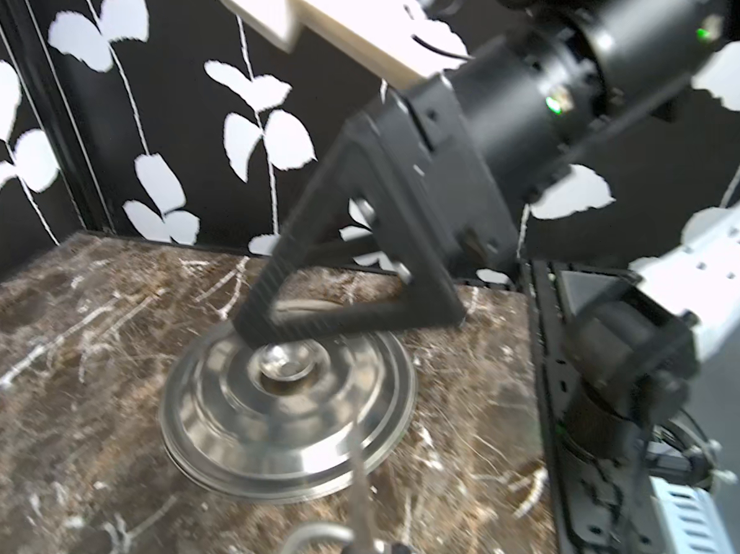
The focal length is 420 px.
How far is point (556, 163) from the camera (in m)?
0.151
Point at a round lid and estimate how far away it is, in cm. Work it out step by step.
Position in the image: (270, 413)
Opposite edges: (161, 406), (408, 423)
Apparent size = √((408 − 161)² + (423 − 406)²) = 248 px
Physical size ≈ 24.8 cm
Distance = focal length × physical size / apparent size = 420 × 24.8 / 248 = 42.0 cm
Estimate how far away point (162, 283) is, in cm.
58.0
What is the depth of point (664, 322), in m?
0.288
